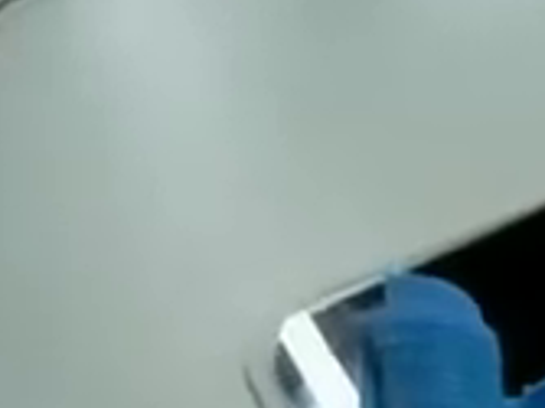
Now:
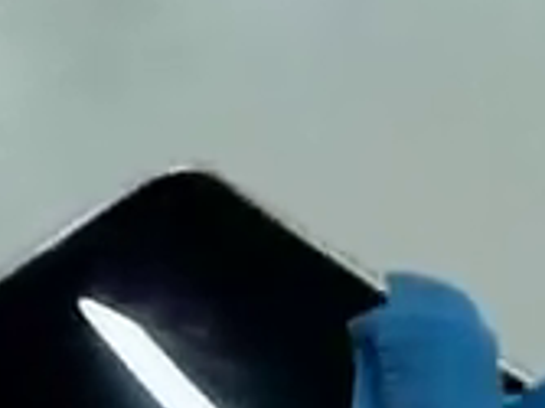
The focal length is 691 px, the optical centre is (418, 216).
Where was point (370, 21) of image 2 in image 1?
out of view
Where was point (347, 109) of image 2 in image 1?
out of view
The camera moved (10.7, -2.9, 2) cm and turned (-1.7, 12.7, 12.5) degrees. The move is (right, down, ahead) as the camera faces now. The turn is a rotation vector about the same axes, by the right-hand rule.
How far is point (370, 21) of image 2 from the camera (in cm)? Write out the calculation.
In image 1: out of view, so can't triangulate
Depth by eye ≈ 30.4 cm
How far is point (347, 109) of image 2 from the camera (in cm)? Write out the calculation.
In image 1: out of view, so can't triangulate
Depth by eye ≈ 25.0 cm
